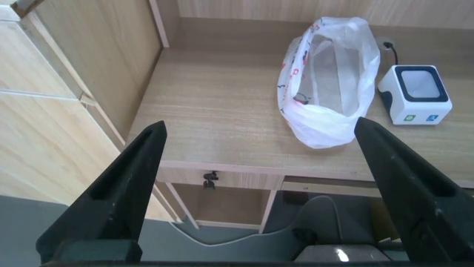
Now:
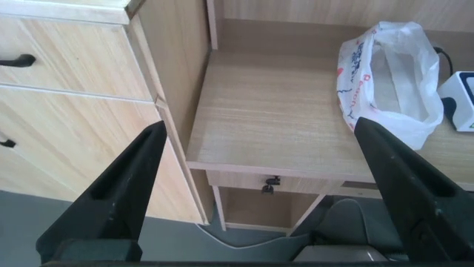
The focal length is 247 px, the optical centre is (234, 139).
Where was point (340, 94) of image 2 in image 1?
[278, 89]
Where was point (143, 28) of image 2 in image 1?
[44, 25]
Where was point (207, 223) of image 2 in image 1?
[179, 221]
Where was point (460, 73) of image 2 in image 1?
[396, 66]
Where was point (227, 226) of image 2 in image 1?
[198, 224]
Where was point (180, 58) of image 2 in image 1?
[113, 56]
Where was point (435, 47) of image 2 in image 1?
[386, 42]
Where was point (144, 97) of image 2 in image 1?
[67, 94]
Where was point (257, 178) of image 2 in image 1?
[198, 173]
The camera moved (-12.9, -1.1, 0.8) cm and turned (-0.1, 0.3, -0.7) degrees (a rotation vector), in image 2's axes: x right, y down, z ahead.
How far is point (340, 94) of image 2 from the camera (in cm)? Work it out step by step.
Same point in image 1: (278, 89)
Lens distortion: small
With the camera's turn undone = (278, 89) rotated by (0.1, -0.3, 0.7) degrees = (277, 89)
Shift in x = 277 - 340 = -63 px
Pixels from centre = 277 - 234 = 43 px
Depth = (focal length * move right - pixels from centre * move ahead) / shift = (247 * (-12.9) - 43 * 0.8) / (-63) = (-3186.3 - 34.4) / (-63) = -3220.7 / (-63) = 51.1 cm
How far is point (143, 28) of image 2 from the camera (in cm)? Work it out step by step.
Same point in image 1: (44, 25)
Lens distortion: small
With the camera's turn undone = (44, 25) rotated by (0.1, -0.3, 0.7) degrees = (43, 22)
Shift in x = 43 - 143 = -100 px
Pixels from centre = 43 - 234 = -191 px
Depth = (focal length * move right - pixels from centre * move ahead) / shift = (247 * (-12.9) - (-191) * 0.8) / (-100) = (-3186.3 - (-152.8)) / (-100) = -3033.5 / (-100) = 30.3 cm
